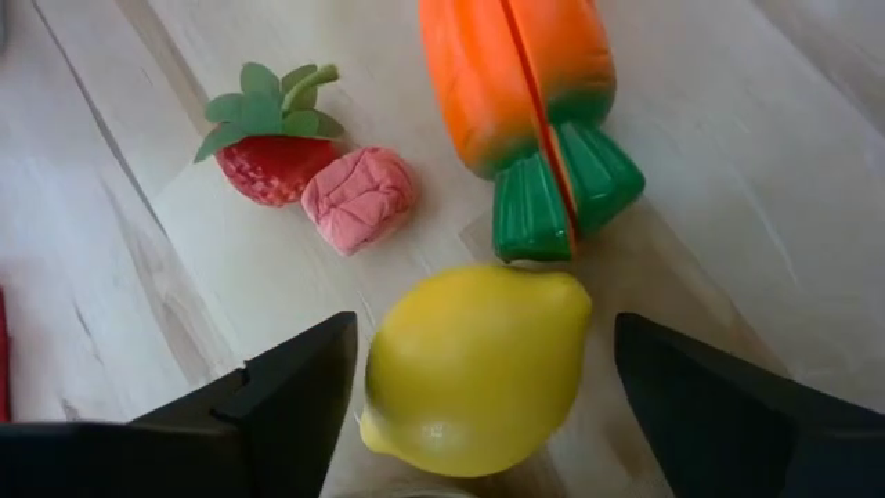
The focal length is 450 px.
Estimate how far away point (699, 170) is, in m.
0.120
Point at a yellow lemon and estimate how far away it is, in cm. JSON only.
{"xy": [476, 367], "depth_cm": 9.7}
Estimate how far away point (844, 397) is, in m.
0.107
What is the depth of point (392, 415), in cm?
10.1
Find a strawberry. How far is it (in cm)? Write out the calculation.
Pixel: (270, 145)
Edge pixels: (266, 204), (271, 72)
Size in the image = sqrt((271 - 266)**2 + (204 - 72)**2) = 132 px
Physical size ~ 3.8 cm
Depth = focal length * physical size / size in the image = 450 * 3.8 / 132 = 13.0 cm
